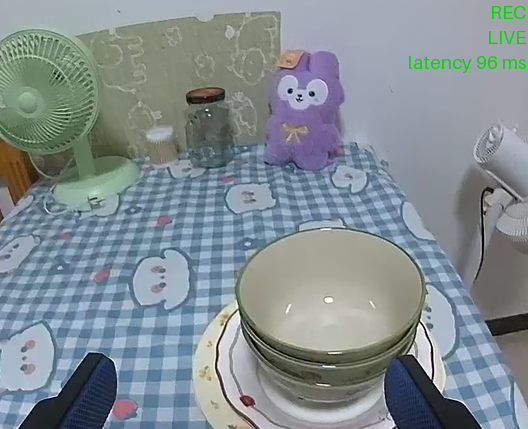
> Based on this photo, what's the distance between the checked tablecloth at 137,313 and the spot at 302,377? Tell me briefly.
Around 247 mm, point to point.
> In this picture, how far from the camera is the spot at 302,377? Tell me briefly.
Roughly 221 mm.
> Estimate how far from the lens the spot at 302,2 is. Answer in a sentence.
The spot at 302,2 sits about 672 mm away.
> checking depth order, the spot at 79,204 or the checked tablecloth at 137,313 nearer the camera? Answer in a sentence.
The checked tablecloth at 137,313 is closer.
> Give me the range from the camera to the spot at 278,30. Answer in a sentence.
The camera is 698 mm from the spot at 278,30.
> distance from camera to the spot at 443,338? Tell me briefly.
Looks like 355 mm.
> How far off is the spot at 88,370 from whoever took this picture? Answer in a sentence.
The spot at 88,370 sits about 93 mm away.
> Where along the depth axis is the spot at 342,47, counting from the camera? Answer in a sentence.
That's 719 mm.
